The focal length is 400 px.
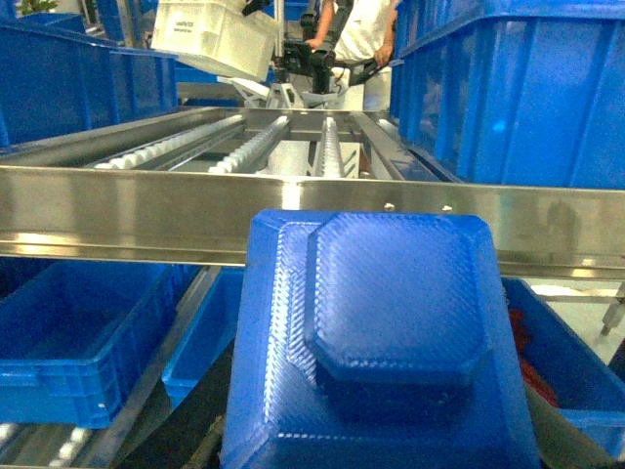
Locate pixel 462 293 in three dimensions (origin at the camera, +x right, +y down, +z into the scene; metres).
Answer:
(0.022, 0.008, 0.062)

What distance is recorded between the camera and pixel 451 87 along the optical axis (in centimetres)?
46.2

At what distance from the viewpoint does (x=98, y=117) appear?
750 millimetres

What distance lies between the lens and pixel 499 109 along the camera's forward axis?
0.363 meters

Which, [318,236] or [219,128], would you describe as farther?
[219,128]

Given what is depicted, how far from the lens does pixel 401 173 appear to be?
1.369 ft

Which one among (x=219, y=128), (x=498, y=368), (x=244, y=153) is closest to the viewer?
(x=498, y=368)

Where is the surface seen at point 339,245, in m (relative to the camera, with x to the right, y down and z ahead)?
(0.003, 0.000, 0.064)

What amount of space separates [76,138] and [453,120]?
54.9 centimetres

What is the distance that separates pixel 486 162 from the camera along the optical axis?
383 mm

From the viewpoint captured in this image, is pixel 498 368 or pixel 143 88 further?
pixel 143 88

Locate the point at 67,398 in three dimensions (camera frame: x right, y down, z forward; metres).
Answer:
(-0.458, 0.280, 0.711)

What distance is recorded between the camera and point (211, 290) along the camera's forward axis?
3.027ft

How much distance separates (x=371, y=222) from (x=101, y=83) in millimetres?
866

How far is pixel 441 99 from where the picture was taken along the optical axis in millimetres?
474

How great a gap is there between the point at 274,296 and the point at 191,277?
4.315 feet

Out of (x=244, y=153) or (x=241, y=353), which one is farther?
(x=244, y=153)

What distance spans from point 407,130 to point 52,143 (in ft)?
1.809

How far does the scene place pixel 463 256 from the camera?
2.54 inches

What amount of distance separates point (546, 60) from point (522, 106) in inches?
1.59

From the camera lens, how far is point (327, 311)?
60 millimetres

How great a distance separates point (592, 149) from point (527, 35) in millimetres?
125

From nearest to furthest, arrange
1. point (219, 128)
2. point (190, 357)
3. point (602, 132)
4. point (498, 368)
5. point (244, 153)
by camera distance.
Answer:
point (498, 368), point (602, 132), point (244, 153), point (190, 357), point (219, 128)
